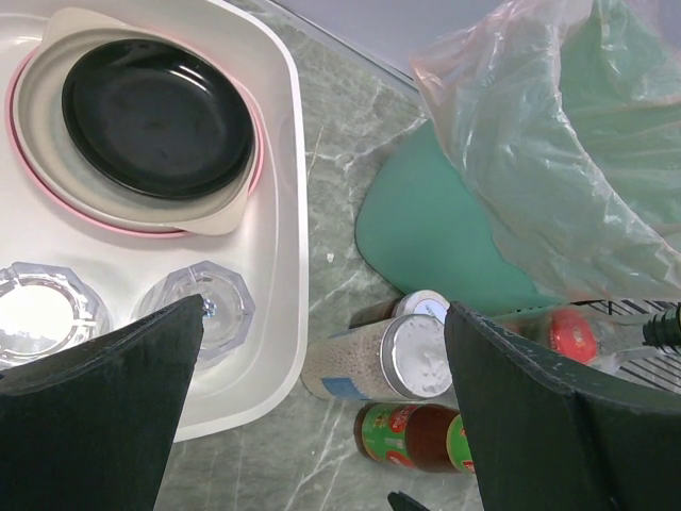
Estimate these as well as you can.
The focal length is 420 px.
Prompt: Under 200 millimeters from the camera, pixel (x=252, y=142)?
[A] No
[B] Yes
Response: [A]

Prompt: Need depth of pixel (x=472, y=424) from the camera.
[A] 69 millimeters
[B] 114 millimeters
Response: [B]

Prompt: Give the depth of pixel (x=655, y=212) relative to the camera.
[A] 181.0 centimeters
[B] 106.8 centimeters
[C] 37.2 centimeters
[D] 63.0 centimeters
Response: [C]

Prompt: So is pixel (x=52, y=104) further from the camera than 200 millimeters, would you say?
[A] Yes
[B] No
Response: [A]

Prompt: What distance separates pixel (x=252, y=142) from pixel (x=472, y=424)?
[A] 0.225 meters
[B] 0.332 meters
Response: [B]

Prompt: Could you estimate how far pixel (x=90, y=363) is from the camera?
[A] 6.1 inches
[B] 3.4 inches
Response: [B]

